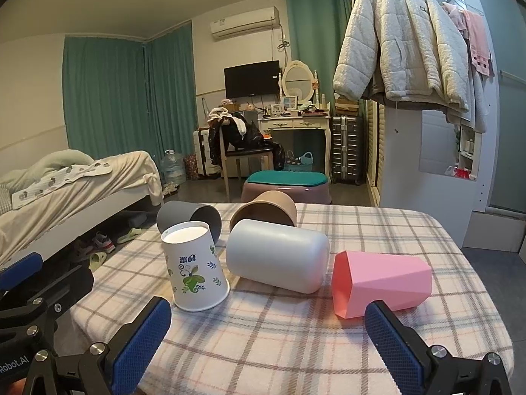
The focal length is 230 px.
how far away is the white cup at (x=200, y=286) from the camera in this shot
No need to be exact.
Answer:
23 cm
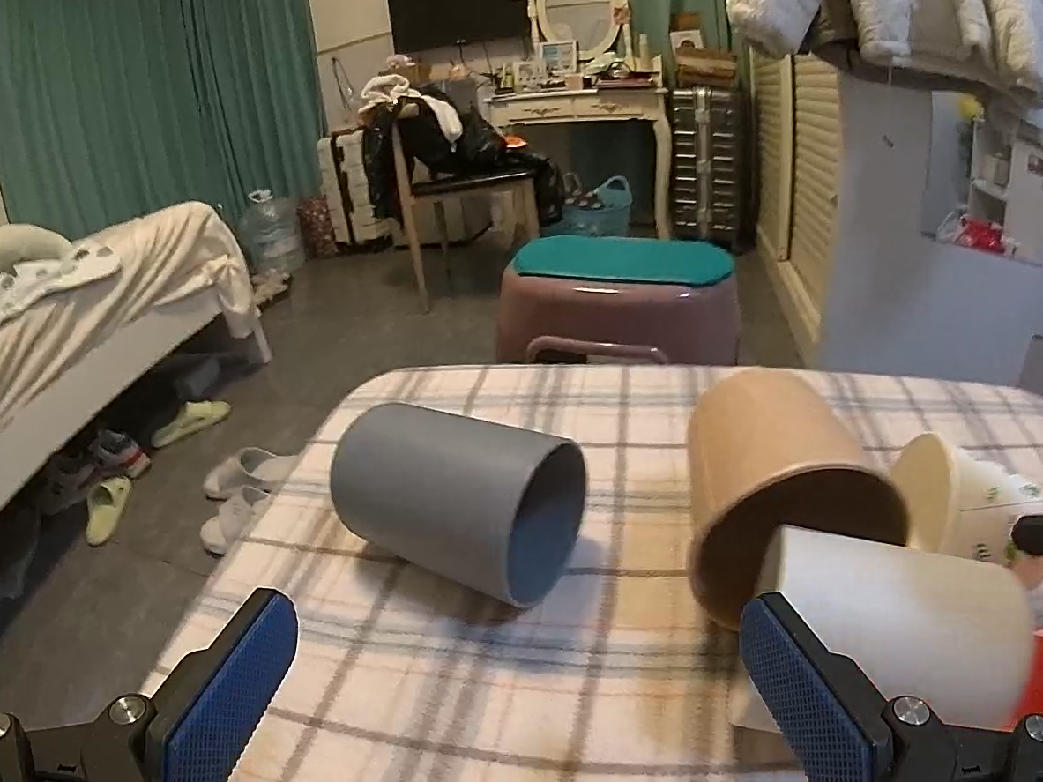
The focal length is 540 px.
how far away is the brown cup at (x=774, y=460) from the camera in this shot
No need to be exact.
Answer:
17 cm
